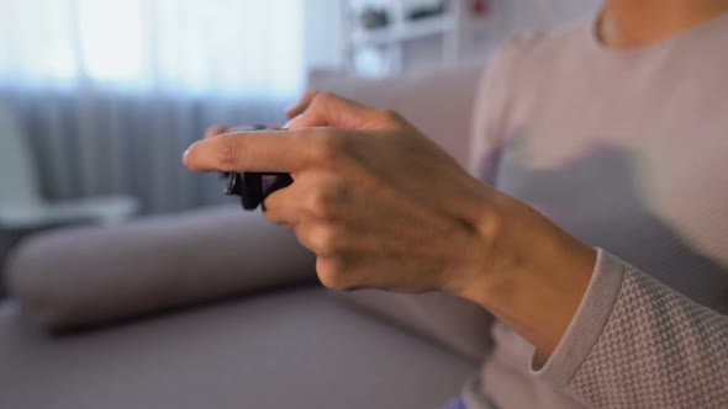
Give me the range from the camera to the sleeve cuff at <585, 322>.
approximately 0.350 m
Compute the norm of the vector from the sleeve cuff at <585, 322> to the sofa cushion at <153, 265>.
approximately 0.544 m
